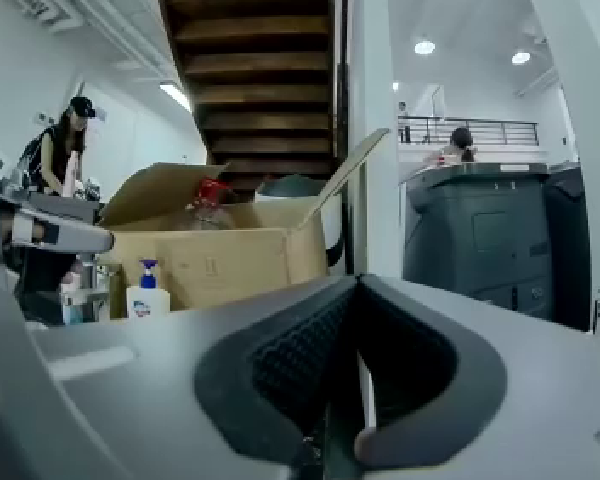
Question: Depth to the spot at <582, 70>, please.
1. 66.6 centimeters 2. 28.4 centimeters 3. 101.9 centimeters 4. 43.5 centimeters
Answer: 4.

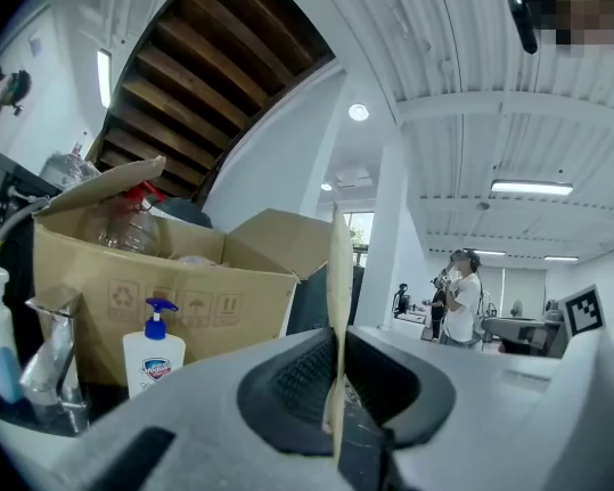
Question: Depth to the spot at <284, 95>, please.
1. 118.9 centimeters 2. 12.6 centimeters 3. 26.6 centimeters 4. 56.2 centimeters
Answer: 1.

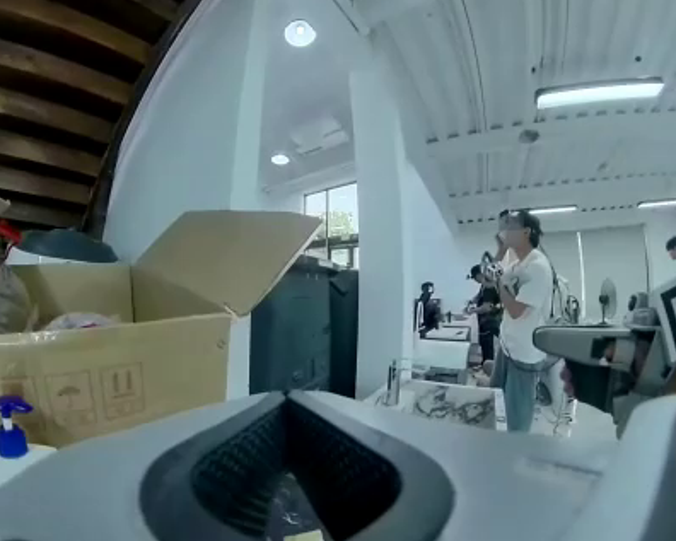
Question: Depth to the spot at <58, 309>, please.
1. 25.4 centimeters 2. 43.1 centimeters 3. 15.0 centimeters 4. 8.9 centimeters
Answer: 2.

